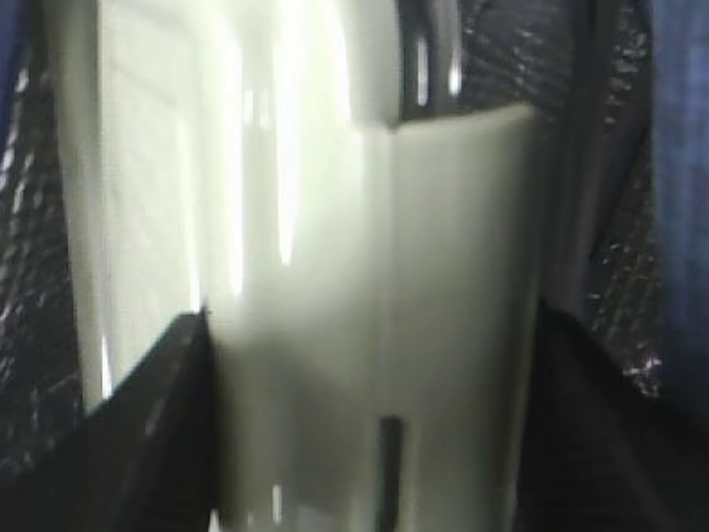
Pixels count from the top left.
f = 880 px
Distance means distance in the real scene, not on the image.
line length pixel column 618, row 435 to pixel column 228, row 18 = 2.3 in
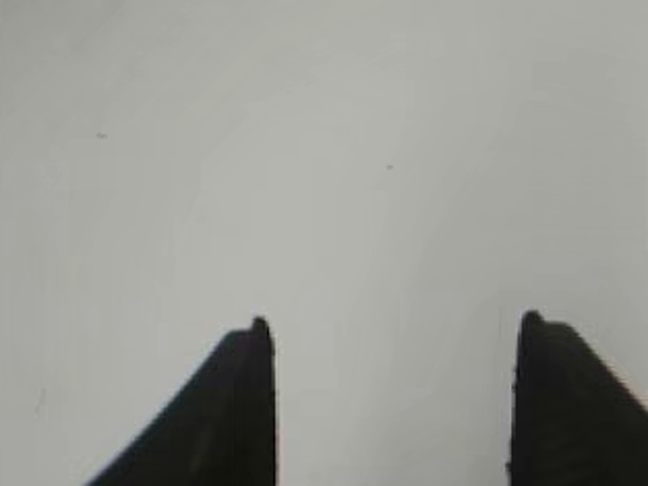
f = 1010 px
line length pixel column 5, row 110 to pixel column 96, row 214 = 2.5 in
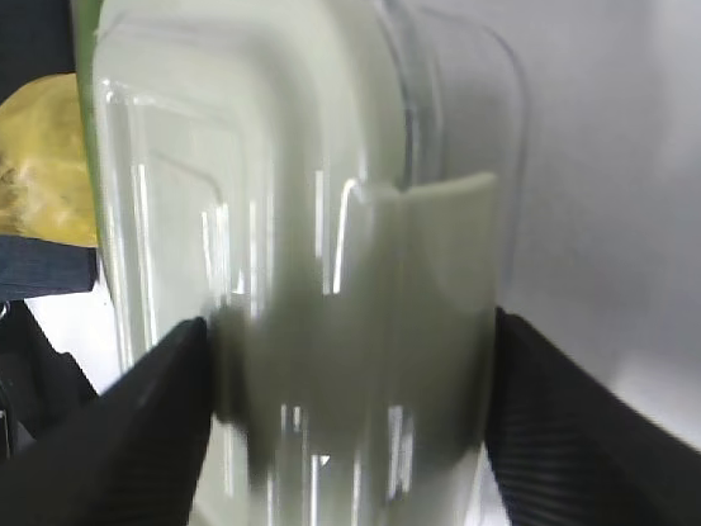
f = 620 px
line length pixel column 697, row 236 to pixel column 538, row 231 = 1.2 in
